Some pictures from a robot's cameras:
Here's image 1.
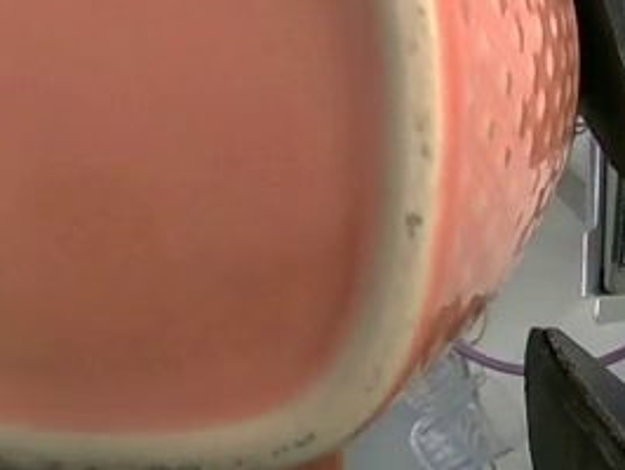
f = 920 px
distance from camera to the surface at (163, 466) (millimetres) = 66
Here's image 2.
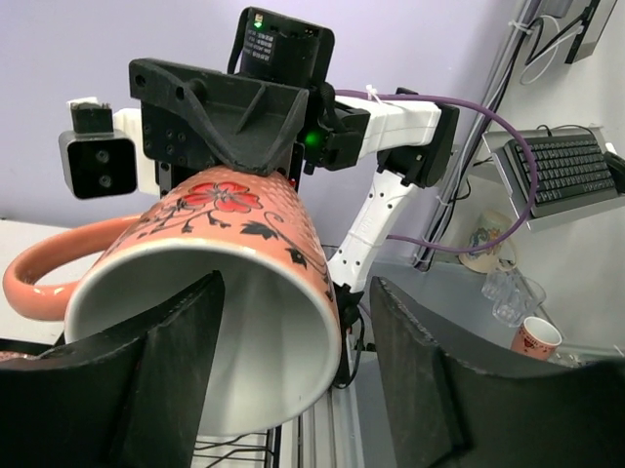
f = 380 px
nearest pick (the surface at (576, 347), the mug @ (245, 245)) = mug @ (245, 245)
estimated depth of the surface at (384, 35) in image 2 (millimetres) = 712
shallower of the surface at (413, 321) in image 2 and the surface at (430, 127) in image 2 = surface at (413, 321) in image 2
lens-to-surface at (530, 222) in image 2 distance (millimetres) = 641
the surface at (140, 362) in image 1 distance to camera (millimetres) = 65
